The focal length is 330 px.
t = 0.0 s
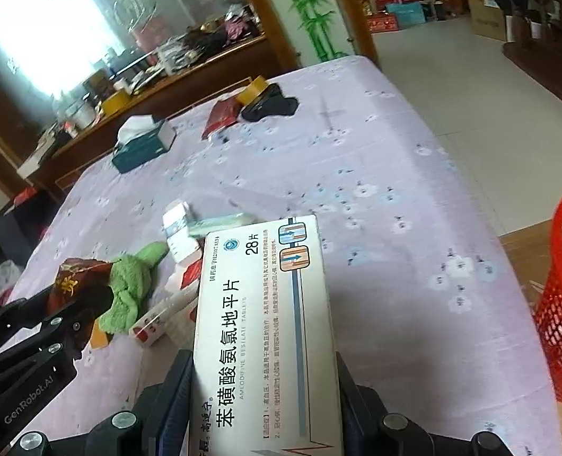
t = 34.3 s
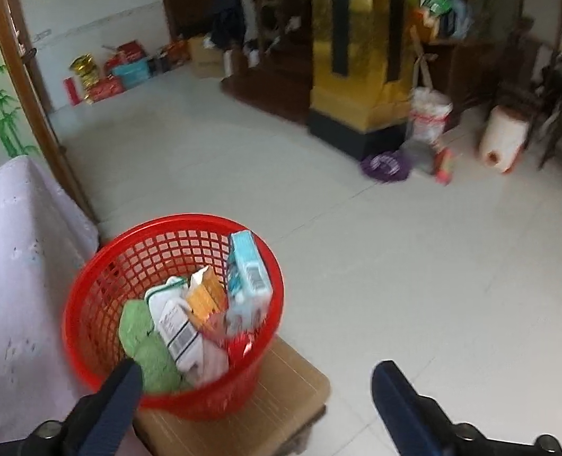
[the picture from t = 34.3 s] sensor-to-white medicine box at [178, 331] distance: 278 mm
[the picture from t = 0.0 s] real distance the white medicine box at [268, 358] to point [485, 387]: 183 mm
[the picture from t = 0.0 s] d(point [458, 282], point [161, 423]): 250 mm
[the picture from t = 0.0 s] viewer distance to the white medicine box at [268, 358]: 95 mm
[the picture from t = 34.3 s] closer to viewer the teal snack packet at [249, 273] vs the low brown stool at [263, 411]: the teal snack packet
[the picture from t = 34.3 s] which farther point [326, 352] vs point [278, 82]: point [278, 82]
